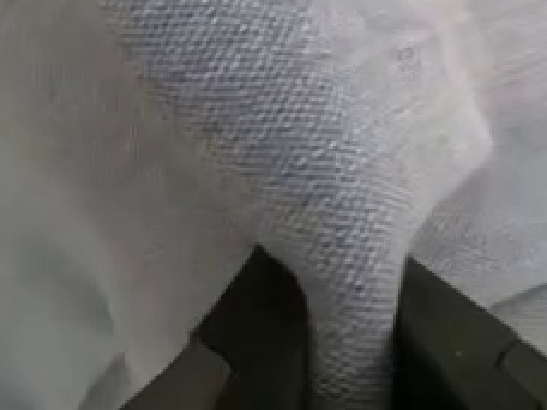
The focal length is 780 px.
### Estimate how far from the lens point [277, 1] is. In cm, please. Leave out the unit.
8.3

### I want to know how far point [310, 53] is from the camera. In cm, please. Leave out the unit.
8.3

### If I'm looking through this camera, how far away is point [313, 169] in cm? Leave out the unit.
8.3

### Work out how far point [440, 375] is from the camera's viewpoint. In cm, please. Leave out the unit.
6.8

### what is distance of point [272, 32] to the camera
In cm, please. Leave out the unit.
8.2

